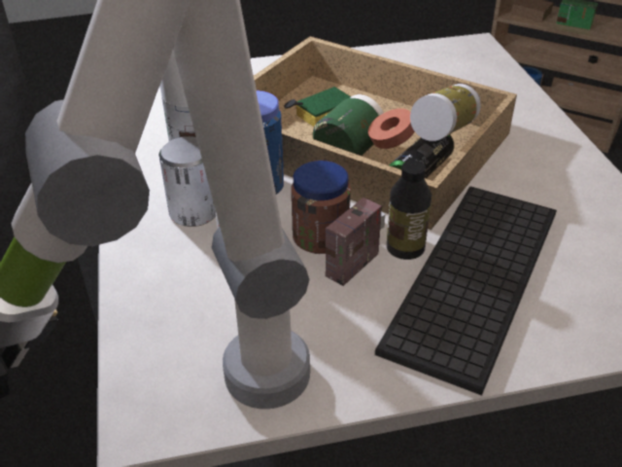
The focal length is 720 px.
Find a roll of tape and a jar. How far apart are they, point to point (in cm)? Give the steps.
Roll of tape: pixel (395, 135), depth: about 106.9 cm
Jar: pixel (318, 202), depth: about 93.2 cm
Offset across the image: about 15.5 cm
Depth offset = 106.9 - 93.2 = 13.7 cm
Distance = sqrt(offset across the image^2 + depth offset^2) = sqrt(15.5^2 + 13.7^2) = 20.7 cm
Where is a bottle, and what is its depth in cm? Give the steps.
Position in the image: (444, 112)
Edge pixels: (435, 91), (455, 130)
Size in pixels = sqrt((455 - 435)^2 + (130 - 91)^2) = 44 px
True size: about 6.3 cm
Depth = focal length * true size / size in pixels = 720 * 6.3 / 44 = 103.1 cm
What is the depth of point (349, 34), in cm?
359.4
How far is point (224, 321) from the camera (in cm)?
89.9
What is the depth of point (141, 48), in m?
0.482
